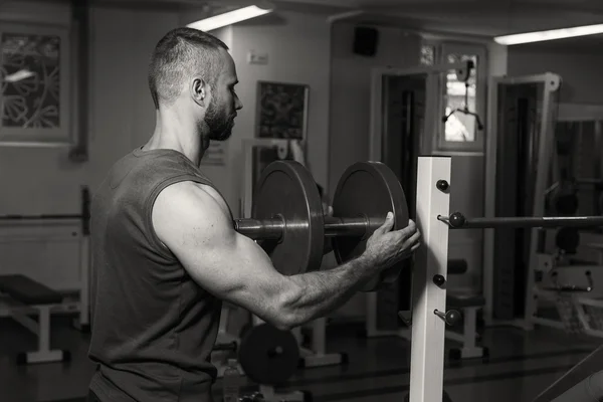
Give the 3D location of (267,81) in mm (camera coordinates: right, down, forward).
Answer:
(-224, -794, 5172)

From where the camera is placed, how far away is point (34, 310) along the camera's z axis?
15.0ft

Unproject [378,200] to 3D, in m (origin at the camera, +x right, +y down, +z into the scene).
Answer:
(0.16, 0.00, 1.58)

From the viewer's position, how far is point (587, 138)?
5.52 m

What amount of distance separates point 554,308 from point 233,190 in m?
2.47

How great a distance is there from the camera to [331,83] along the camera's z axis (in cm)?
543

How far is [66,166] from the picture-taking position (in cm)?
517

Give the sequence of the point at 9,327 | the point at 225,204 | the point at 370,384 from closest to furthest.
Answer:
the point at 225,204 < the point at 370,384 < the point at 9,327

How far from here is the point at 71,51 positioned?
5.11 m

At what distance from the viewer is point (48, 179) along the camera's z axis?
16.8ft

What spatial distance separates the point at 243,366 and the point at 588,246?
2.71 m

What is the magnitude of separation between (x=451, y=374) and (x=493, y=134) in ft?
6.21

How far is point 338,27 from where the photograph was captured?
5.45m

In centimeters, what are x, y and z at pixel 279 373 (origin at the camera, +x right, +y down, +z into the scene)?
(-10, 79, 357)

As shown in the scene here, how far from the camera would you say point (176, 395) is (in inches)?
52.6

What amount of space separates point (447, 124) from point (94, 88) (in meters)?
2.44

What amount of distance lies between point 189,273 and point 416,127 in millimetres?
4107

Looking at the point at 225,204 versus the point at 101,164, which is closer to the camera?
the point at 225,204

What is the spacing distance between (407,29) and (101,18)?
217 cm

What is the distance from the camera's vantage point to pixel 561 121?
5477 mm

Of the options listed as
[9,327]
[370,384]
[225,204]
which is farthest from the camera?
[9,327]

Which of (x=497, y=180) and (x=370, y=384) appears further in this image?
(x=497, y=180)

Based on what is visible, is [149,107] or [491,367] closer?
[491,367]
